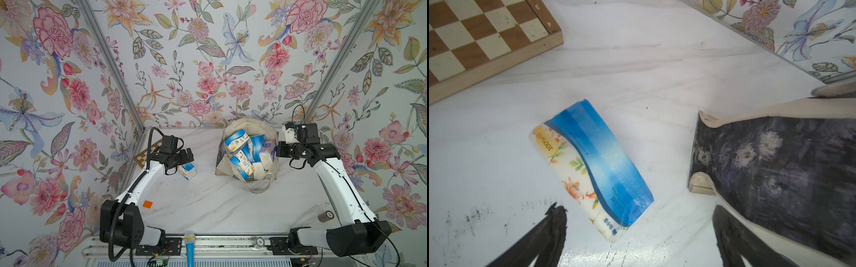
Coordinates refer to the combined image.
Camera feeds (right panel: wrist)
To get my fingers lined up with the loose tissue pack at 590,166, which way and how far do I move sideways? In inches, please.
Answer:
Just about 2.0 inches to the left.
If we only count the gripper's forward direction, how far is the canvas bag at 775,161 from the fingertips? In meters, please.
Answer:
0.087 meters ahead.
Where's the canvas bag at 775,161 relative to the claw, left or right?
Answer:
Right.
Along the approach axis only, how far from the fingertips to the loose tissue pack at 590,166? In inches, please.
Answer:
Approx. 2.3 inches.
